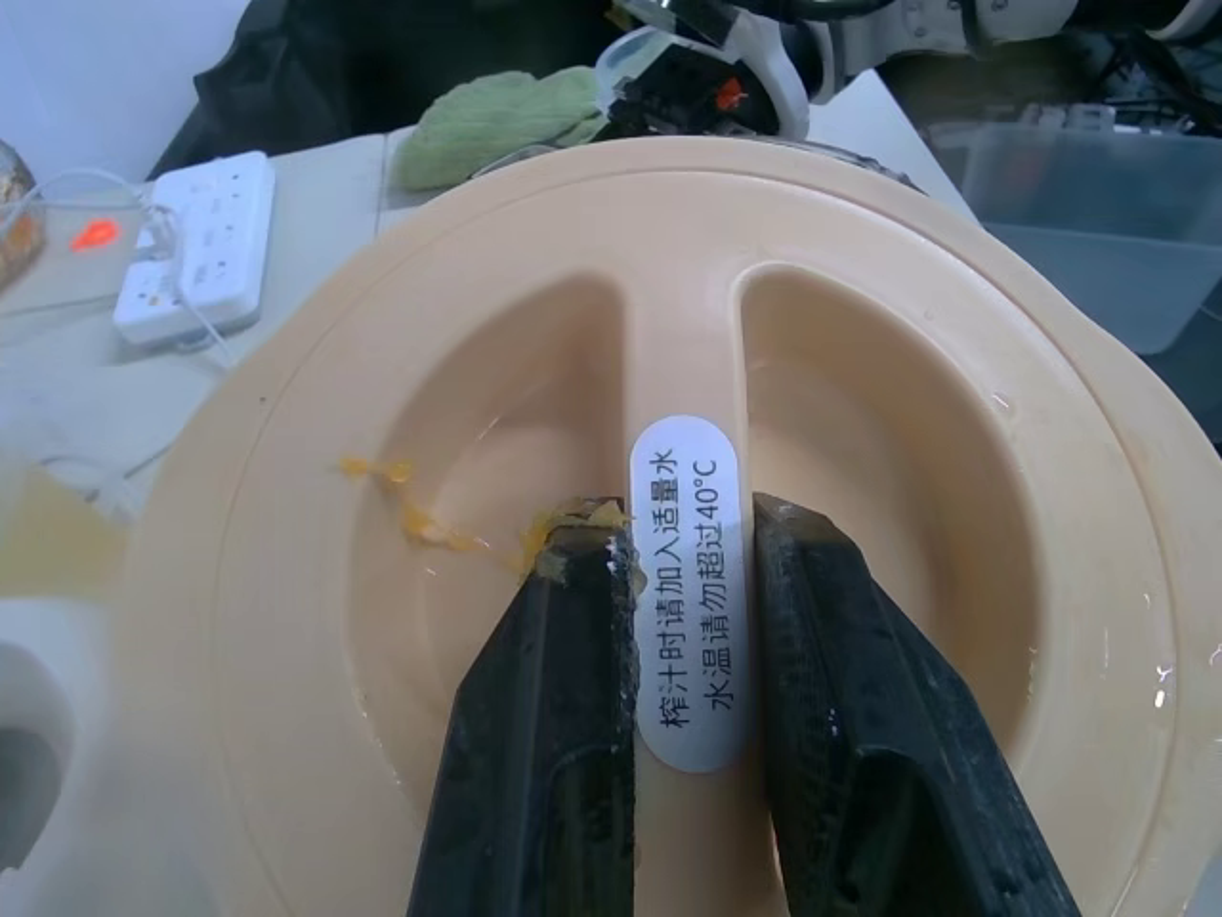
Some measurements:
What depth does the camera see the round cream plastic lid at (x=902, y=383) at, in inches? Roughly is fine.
approx. 4 in

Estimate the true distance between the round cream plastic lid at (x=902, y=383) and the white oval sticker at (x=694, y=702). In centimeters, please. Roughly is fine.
approx. 6 cm

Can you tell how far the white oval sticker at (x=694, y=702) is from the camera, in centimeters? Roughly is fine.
approx. 8 cm

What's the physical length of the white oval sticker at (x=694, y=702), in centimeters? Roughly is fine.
approx. 4 cm

